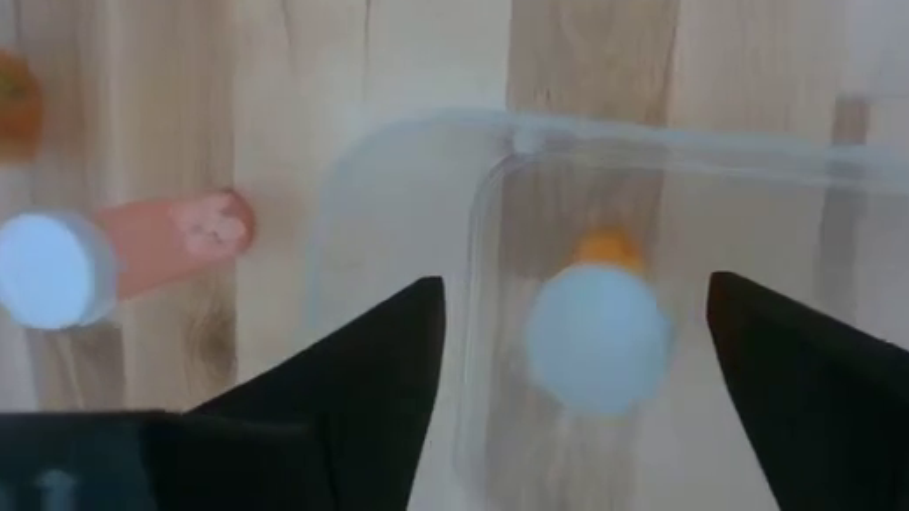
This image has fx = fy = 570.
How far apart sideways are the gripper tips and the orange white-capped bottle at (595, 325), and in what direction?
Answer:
Around 0.3 centimeters right.
